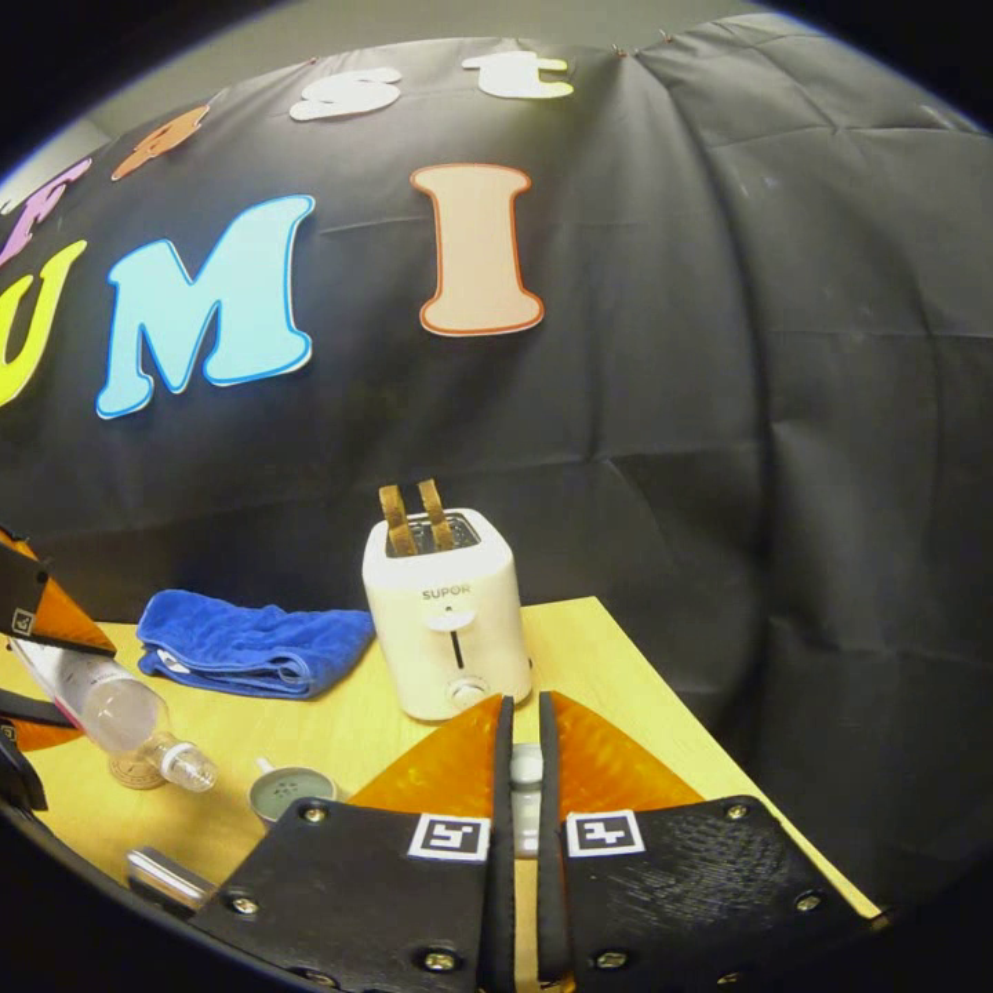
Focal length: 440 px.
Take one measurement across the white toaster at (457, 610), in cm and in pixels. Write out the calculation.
Physical size ≈ 12.1 cm
Edge pixels: (376, 627), (518, 598)
Apparent size = sqrt((518 - 376)^2 + (627 - 598)^2) = 145 px
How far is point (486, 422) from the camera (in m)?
0.556
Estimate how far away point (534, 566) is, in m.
0.611
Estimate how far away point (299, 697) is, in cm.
38.1
